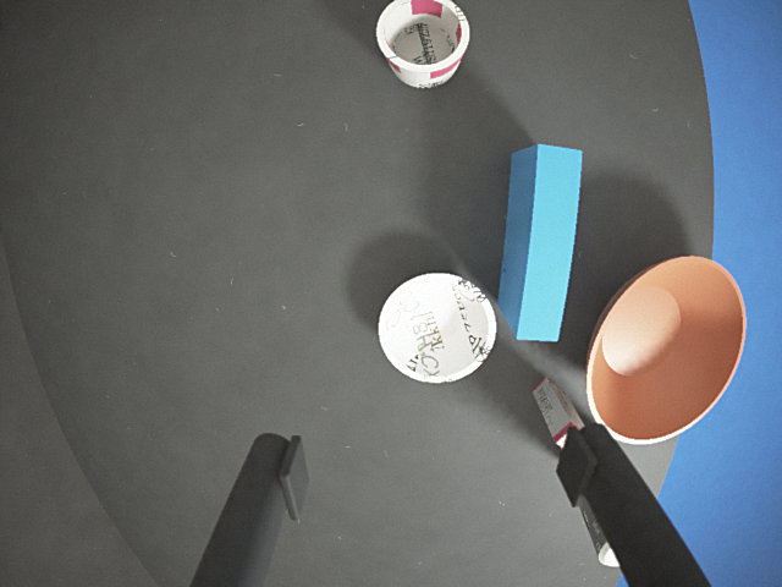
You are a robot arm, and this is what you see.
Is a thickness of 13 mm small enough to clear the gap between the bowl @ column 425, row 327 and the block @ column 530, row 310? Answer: No
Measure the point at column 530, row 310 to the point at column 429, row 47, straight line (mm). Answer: About 204 mm
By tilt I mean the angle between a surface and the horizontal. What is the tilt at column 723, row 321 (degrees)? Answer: About 62°
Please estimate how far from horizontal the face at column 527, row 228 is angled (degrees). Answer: About 88°
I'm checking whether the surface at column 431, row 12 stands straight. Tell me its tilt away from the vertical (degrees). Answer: About 3°
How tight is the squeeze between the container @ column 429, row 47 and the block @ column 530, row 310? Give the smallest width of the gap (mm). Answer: About 70 mm
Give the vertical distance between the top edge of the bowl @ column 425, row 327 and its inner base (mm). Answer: About 27 mm
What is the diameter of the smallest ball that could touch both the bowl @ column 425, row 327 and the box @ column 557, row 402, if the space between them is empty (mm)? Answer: About 68 mm
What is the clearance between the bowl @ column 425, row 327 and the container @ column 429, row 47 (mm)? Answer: About 134 mm
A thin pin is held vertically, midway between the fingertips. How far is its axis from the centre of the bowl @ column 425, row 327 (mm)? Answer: About 40 mm
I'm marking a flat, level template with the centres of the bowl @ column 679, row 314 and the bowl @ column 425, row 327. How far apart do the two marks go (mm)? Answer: About 188 mm
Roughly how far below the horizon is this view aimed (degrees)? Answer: About 73°
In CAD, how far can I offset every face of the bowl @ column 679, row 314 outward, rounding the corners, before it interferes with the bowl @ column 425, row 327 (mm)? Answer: About 71 mm
